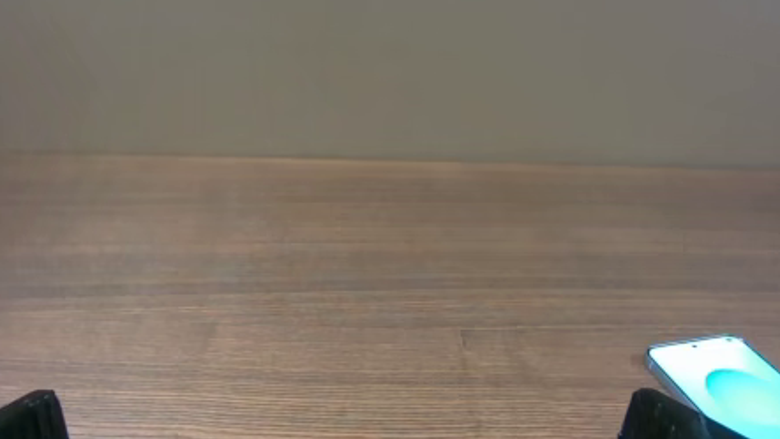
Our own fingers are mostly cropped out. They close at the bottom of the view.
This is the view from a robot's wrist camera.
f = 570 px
How far apart are the jaw tips and the phone, in centimeters? Round it. Answer in JSON.

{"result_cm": 33}

